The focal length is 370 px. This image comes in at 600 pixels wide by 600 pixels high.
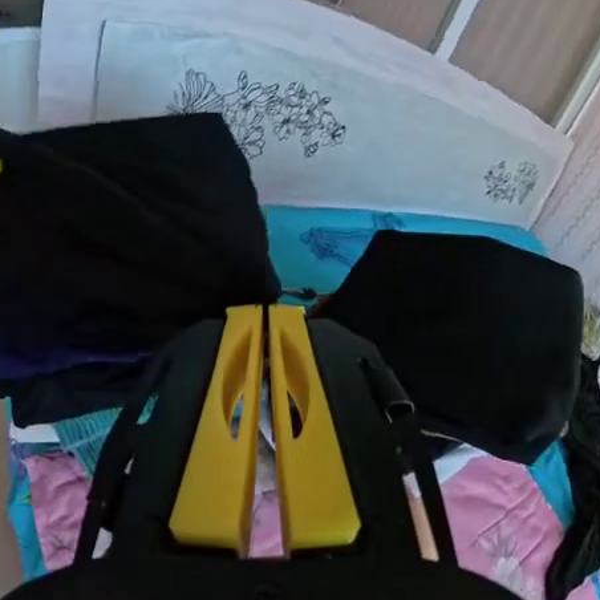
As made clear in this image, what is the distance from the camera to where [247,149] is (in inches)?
28.24

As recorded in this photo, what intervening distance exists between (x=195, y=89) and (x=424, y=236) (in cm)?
48.2

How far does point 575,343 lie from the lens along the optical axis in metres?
0.31

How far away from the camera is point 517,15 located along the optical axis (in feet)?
2.78

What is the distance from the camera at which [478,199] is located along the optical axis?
3.982 ft

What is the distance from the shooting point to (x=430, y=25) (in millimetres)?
798

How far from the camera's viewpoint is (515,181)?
1258 mm

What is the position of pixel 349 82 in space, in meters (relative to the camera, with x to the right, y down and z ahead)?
(0.111, -0.455, 0.709)

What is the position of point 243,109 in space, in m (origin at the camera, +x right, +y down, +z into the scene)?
(-0.103, -0.363, 0.653)

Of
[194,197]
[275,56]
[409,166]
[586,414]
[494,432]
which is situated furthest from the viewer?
[409,166]

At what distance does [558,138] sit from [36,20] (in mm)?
1684

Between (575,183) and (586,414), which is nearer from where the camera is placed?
(586,414)

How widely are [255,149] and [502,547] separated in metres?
0.86

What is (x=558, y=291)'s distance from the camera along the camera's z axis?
1.062 ft

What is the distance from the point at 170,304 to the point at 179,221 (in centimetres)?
8.5

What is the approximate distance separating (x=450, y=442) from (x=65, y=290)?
386 mm

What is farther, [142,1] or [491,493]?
[491,493]

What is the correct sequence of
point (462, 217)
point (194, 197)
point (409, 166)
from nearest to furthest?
point (194, 197) → point (409, 166) → point (462, 217)

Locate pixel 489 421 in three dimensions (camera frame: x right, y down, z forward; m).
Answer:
(0.166, 0.104, 0.292)

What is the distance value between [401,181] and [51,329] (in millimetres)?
934

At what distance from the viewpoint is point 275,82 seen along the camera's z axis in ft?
2.11

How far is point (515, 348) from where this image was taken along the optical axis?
0.31 meters

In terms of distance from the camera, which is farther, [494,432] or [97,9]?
[97,9]
